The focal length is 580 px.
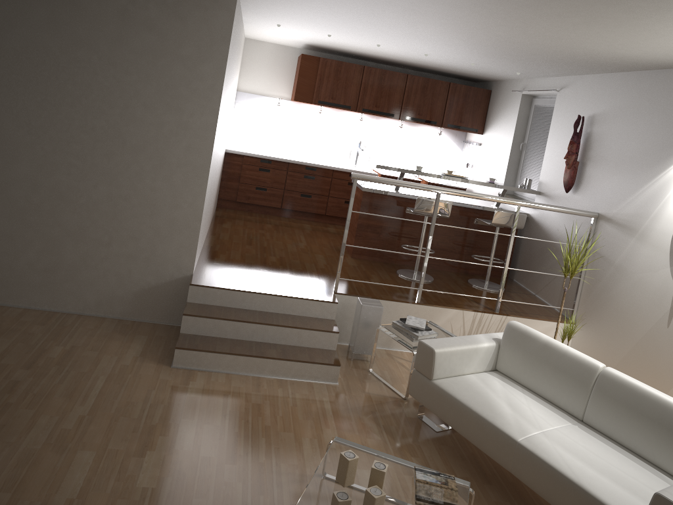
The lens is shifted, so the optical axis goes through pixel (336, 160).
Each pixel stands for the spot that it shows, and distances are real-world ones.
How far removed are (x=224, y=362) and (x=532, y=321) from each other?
2844 millimetres

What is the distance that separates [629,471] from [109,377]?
314 cm

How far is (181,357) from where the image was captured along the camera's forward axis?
409 centimetres

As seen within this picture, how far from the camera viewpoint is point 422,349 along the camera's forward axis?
3832 millimetres

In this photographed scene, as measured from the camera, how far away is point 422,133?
8.66 m

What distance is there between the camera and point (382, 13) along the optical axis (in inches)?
177

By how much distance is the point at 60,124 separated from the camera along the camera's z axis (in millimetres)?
4518

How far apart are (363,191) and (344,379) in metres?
2.29

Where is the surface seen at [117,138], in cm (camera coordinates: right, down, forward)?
(-174, -18, 459)

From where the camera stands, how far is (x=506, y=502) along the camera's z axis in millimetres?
3232

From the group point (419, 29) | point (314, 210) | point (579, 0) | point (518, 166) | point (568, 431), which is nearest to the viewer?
point (579, 0)

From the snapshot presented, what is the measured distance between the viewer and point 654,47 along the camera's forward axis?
3.94 m

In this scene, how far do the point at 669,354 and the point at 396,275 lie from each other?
2.49m

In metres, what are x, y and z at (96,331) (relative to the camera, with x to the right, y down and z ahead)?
(-1.85, 1.32, 4.44)

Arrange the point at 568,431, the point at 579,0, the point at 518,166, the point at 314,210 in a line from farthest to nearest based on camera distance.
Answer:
the point at 314,210
the point at 518,166
the point at 568,431
the point at 579,0

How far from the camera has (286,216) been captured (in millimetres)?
7886

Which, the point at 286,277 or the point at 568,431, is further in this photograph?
the point at 286,277

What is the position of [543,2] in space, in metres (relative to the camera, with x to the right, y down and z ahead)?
(1.18, -0.90, 3.29)

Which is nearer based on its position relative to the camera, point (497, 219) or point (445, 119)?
point (497, 219)

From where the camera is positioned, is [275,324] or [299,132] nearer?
[275,324]

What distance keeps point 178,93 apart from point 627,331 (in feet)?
13.4

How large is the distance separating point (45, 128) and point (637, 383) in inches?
176

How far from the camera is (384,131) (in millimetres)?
8576
